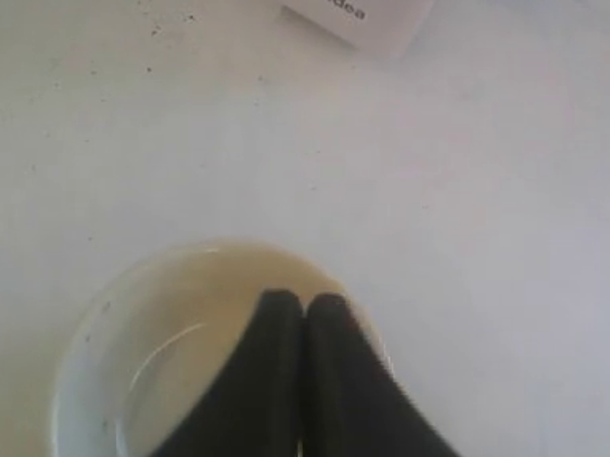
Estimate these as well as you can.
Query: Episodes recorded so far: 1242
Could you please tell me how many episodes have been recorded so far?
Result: 1242 episodes
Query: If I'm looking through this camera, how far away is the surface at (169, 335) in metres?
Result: 0.345 meters
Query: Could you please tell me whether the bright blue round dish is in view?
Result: There is a round dish in view, but it is pale cream rather than bright blue.
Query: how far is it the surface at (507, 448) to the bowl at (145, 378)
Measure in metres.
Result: 0.162 meters
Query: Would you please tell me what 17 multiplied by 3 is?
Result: It is 51.
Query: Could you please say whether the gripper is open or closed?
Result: The gripper looks closed, with its two dark fingers almost touching.
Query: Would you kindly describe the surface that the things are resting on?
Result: They are resting on a flat, whitish surface with a few small dark specks.
